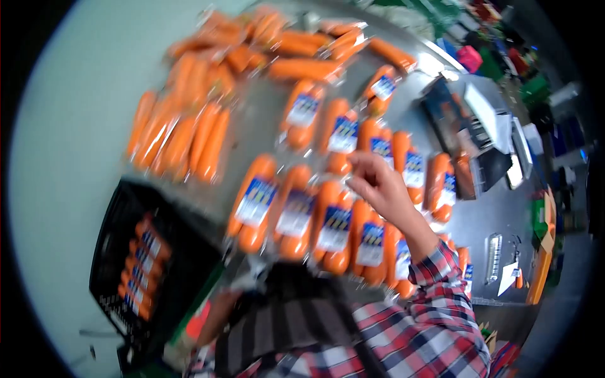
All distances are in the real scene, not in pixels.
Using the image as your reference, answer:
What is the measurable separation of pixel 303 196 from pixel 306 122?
0.615ft

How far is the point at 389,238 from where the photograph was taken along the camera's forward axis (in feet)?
1.441

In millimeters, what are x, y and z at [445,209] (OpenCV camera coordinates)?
(416, 60, 472)

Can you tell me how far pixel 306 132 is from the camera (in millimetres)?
471

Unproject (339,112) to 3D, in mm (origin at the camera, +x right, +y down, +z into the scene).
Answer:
(90, -209, 493)

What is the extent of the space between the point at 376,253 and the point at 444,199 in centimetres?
28.7

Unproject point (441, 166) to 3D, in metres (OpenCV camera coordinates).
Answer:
(0.429, -0.073, 0.505)

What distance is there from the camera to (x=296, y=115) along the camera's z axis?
18.11 inches

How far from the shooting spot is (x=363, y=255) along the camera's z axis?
0.412 metres

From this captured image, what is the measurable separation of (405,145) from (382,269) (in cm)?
34.1

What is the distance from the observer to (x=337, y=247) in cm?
40.7

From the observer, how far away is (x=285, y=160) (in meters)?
0.479

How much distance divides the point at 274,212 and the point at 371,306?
0.281m

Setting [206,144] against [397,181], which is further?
[206,144]

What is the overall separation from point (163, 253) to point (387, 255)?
708mm

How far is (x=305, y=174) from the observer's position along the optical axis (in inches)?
18.15

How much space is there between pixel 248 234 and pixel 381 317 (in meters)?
0.299

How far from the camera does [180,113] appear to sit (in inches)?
14.36

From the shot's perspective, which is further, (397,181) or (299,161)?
(299,161)

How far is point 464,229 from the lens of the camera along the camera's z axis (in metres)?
0.507
